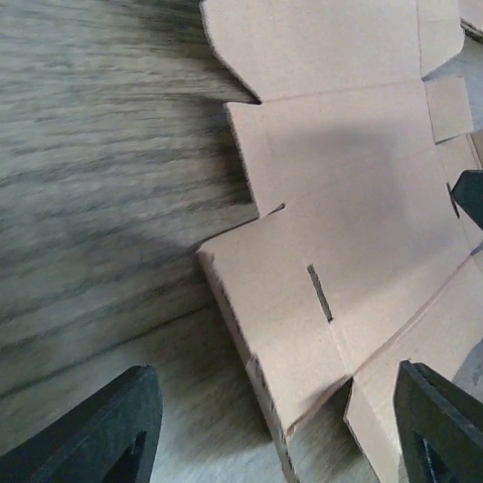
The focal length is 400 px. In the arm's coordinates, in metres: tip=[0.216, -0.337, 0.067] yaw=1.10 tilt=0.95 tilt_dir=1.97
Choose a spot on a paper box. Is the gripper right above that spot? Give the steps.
Paper box: pixel (337, 286)
Going straight down, the gripper lands at: (166, 374)
Offset right in the picture ≈ 0.092 m
Offset up in the picture ≈ 0.039 m
Picture right, in the arm's axes = (cos(yaw), sin(yaw)) = (cos(1.10), sin(1.10)) = (0.454, 0.891)
Picture up, in the arm's axes = (-sin(yaw), cos(yaw)) = (-0.891, 0.454)
Move = offset right × picture right + offset up × picture up = 0.092 × (0.454, 0.891) + 0.039 × (-0.891, 0.454) = (0.007, 0.100) m
New position = tip + move = (0.216, -0.337) + (0.007, 0.100) = (0.223, -0.237) m
Distance to move = √(0.007² + 0.100²) = 0.100 m
Lined up (within 0.02 m)? 0.100 ≥ 0.02, so no
